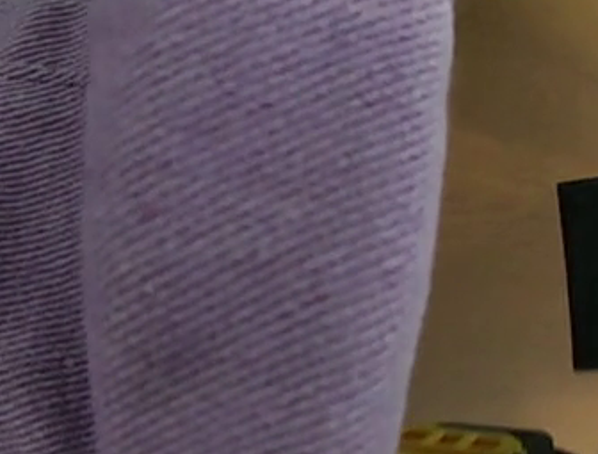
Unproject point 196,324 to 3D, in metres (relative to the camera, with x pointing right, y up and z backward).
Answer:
(-0.010, -0.009, -0.070)

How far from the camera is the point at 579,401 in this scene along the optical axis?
28.7 cm

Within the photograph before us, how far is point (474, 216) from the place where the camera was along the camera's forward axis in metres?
0.25

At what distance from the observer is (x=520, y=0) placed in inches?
10.25

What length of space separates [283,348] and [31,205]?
0.407ft

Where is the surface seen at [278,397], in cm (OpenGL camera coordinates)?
(-0.2, -1.6, -6.9)

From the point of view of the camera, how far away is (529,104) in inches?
10.37

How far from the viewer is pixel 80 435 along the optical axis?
0.577ft

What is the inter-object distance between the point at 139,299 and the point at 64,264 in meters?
0.11

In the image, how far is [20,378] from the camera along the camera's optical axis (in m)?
0.17

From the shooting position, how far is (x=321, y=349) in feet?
0.23

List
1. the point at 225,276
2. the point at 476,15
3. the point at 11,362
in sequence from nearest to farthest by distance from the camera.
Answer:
1. the point at 225,276
2. the point at 11,362
3. the point at 476,15

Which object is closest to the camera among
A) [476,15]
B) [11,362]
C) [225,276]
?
[225,276]

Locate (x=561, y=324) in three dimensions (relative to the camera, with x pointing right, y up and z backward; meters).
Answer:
(0.102, -0.038, -0.278)

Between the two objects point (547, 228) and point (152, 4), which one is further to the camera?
point (547, 228)

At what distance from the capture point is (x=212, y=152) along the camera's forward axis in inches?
2.79

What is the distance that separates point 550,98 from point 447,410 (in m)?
0.12

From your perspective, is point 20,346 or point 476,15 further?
point 476,15

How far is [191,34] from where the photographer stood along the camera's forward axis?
0.231 ft

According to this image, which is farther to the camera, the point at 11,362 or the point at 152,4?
the point at 11,362

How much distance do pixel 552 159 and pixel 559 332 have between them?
67 mm

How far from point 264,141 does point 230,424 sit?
2.7 cm

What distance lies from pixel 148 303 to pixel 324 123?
0.079 ft
